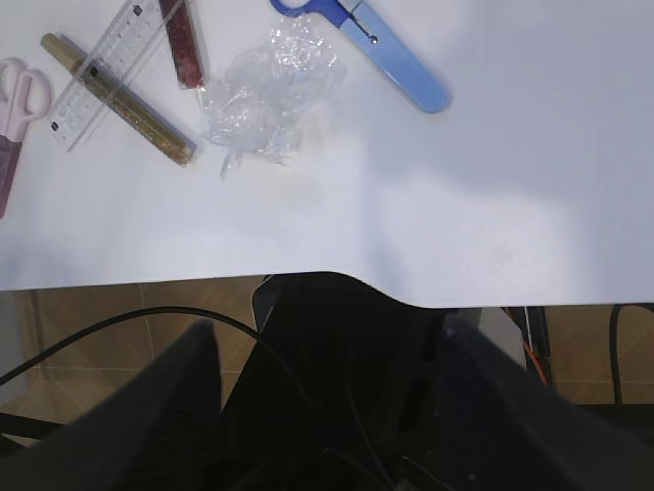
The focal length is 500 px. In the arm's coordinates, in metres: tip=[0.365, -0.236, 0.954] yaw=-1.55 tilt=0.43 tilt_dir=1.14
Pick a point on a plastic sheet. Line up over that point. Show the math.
Plastic sheet: pixel (268, 92)
Where the gripper would land: (435, 202)
Error right in the picture ≈ -0.101 m
Error up in the picture ≈ 0.058 m
Picture right, in the arm's axes = (cos(yaw), sin(yaw)) = (cos(-1.55), sin(-1.55)) = (0.021, -1.000)
Picture up, in the arm's axes = (-sin(yaw), cos(yaw)) = (1.000, 0.021)
Move = error right * picture right + error up * picture up = -0.101 * (0.021, -1.000) + 0.058 * (1.000, 0.021) = (0.056, 0.102) m
Target = tip + move = (0.365, -0.236) + (0.056, 0.102) = (0.421, -0.134) m
Distance to move = sqrt(0.056^2 + 0.102^2) = 0.116 m
Lined up before moving (within 0.02 m)? 0.116 >= 0.02, so no
